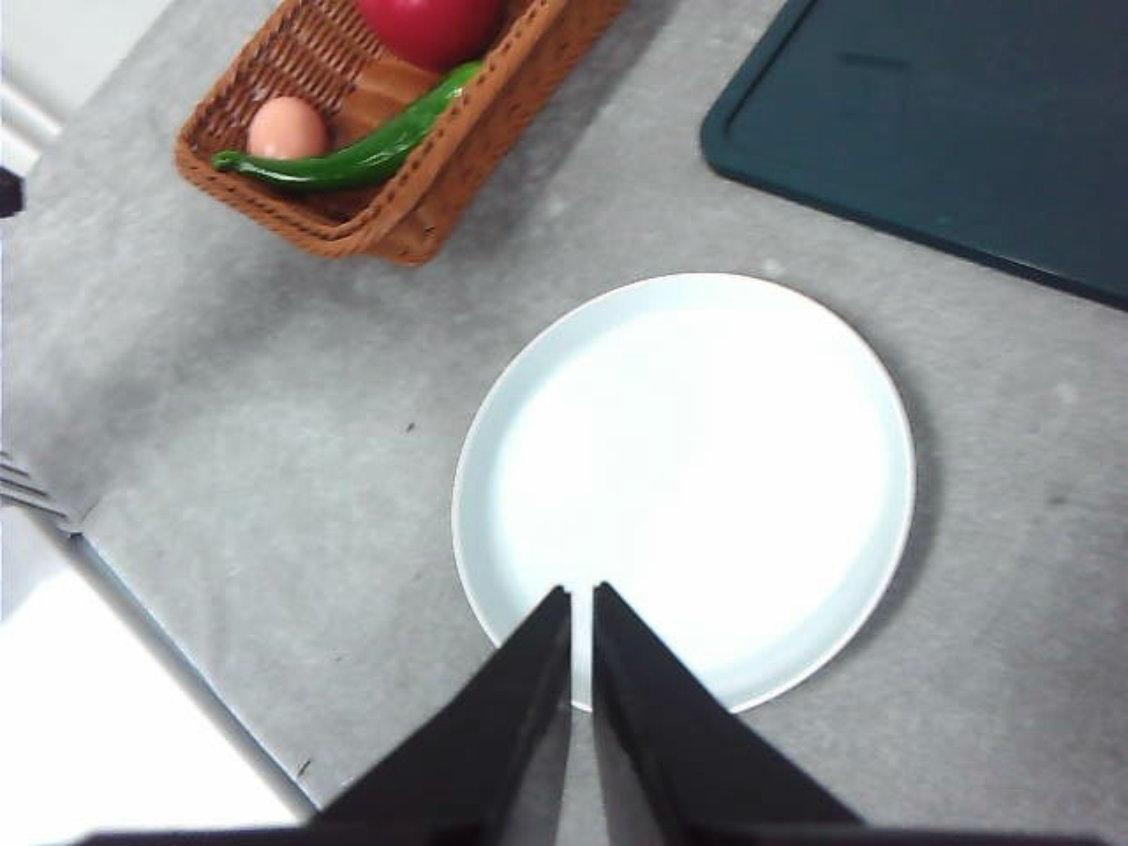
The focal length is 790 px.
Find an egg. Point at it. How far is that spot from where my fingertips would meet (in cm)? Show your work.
Where the fingertips would meet: pixel (584, 611), depth ≈ 12.3 cm
Egg: pixel (286, 127), depth ≈ 45.3 cm
Forward = object depth − fingertip depth = 45.3 − 12.3 = 33.0 cm
Right of the fingertips ≈ -16.6 cm
Down from the fingertips ≈ -19.6 cm
Distance = √(forward² + right² + down²) = √(33.0² + (-16.6)² + (-19.6)²) = 41.8 cm
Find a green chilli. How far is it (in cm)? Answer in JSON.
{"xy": [362, 155], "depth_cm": 43.2}
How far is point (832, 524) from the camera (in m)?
0.295
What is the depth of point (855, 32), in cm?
38.4
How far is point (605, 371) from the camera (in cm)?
35.9
